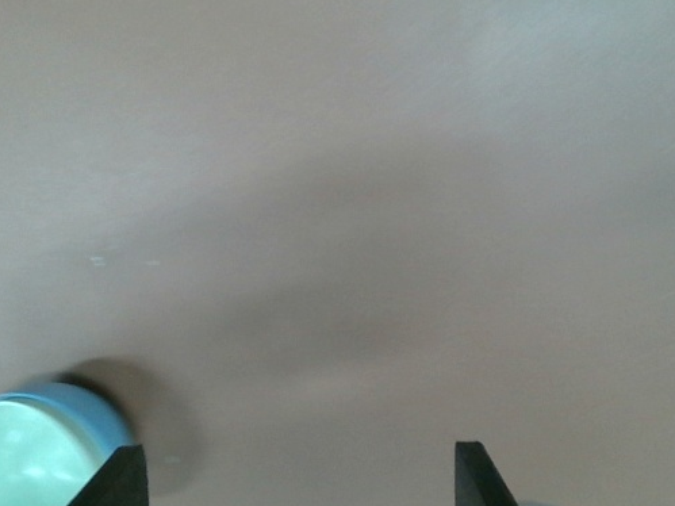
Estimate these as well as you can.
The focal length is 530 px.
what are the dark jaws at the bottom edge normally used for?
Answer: gripping and holding things
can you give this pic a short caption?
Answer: blue-rimmed round container on a plain surface
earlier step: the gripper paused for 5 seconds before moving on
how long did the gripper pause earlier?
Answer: it paused for 5 seconds.
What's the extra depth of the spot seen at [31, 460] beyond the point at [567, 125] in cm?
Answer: 11.2 centimetres
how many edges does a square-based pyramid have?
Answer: eight
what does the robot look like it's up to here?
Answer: maybe moving around near a blue round container
